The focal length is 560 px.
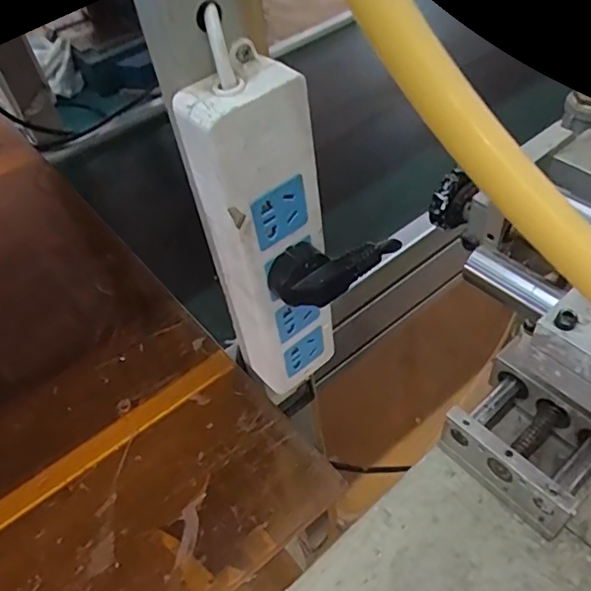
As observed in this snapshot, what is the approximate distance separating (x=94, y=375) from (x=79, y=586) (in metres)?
0.166

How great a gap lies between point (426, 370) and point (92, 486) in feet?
3.778

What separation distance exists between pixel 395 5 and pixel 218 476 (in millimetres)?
324

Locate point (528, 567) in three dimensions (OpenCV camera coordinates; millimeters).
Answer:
(161, 189, 385)

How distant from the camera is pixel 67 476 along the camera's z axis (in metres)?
0.408

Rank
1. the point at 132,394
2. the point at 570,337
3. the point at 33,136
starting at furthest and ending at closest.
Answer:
the point at 33,136
the point at 132,394
the point at 570,337

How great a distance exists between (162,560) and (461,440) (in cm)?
22.6

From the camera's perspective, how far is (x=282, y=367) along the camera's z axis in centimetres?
37.5

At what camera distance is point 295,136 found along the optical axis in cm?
25.8

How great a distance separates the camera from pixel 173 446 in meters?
0.408

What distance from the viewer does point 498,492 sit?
406 millimetres

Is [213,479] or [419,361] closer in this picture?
[213,479]

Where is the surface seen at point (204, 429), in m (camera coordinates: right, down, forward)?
(-0.067, 0.099, 0.412)

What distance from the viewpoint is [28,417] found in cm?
44.2

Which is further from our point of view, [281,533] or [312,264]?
[281,533]

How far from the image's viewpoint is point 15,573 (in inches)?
14.23

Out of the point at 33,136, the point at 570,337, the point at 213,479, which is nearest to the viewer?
the point at 570,337

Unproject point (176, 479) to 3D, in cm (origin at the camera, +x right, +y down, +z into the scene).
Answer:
(-8.3, 12.9, 38.9)

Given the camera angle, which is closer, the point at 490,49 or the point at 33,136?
the point at 490,49

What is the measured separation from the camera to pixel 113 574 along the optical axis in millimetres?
352

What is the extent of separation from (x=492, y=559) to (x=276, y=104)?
1.120 ft

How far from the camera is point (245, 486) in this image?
38.2cm

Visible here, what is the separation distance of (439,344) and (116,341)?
3.470 feet
